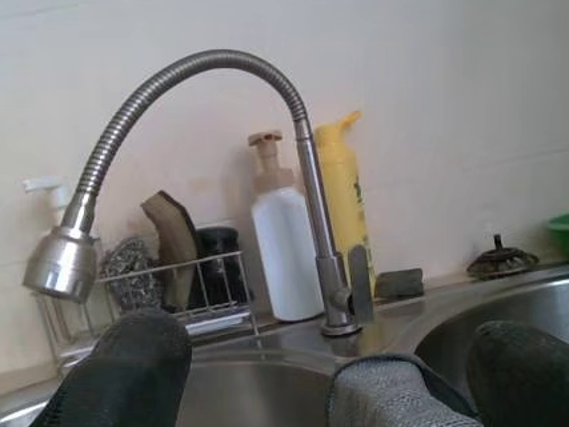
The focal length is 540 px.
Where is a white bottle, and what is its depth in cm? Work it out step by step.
Position in the image: (281, 220)
Edge pixels: (263, 132), (301, 319)
Apparent size = sqrt((301 - 263)^2 + (319 - 132)^2) = 191 px
Actual size ≈ 18.8 cm
Depth = focal length * actual size / apparent size = 540 * 18.8 / 191 = 53.2 cm
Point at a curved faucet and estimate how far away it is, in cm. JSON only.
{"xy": [61, 262], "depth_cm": 32.7}
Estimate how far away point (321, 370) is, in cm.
43.4
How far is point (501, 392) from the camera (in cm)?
8.9
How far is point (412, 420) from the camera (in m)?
0.309
